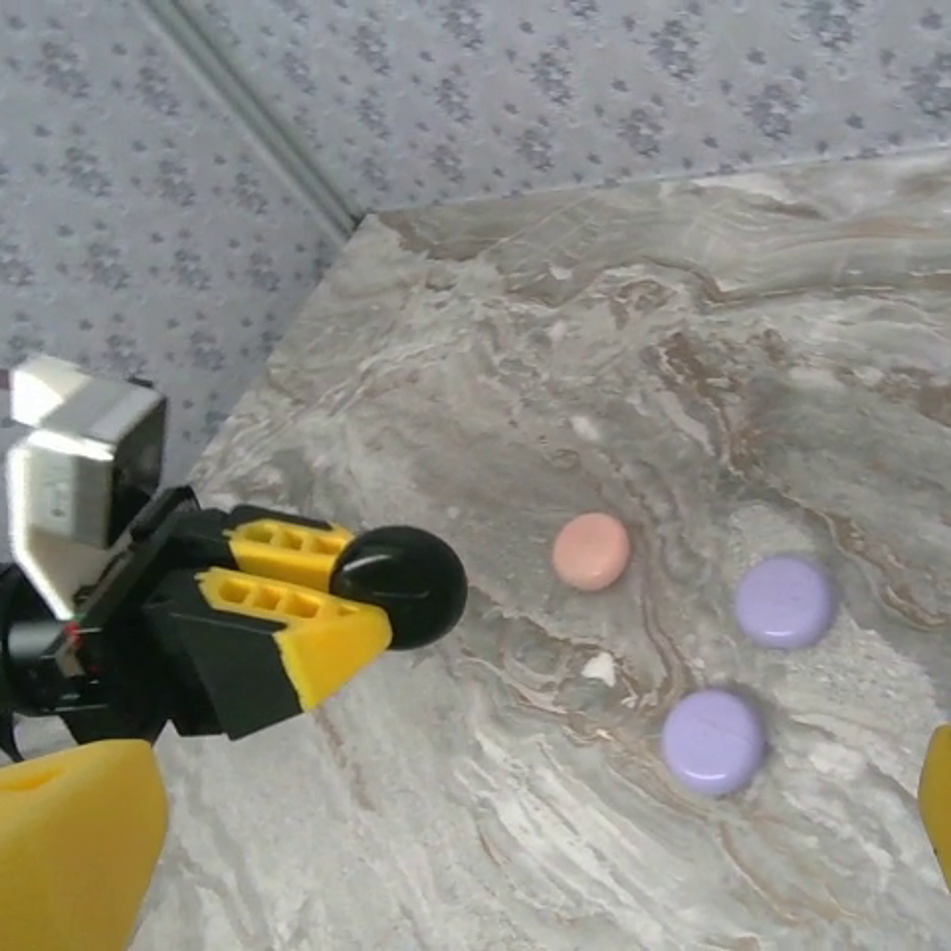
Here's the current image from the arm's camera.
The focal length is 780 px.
Which way would you flick the pink round disc located at 591,549, left or right from the camera's view, to shrink its gap to the pale purple round disc located at 783,605?
(1) right
(2) left
Answer:
1
If you sort the pink round disc located at 591,549 and the pale purple round disc located at 783,605 by x ascending, which is at index 0, the pale purple round disc located at 783,605 or the pink round disc located at 591,549?
(1) the pale purple round disc
(2) the pink round disc
Answer:
2
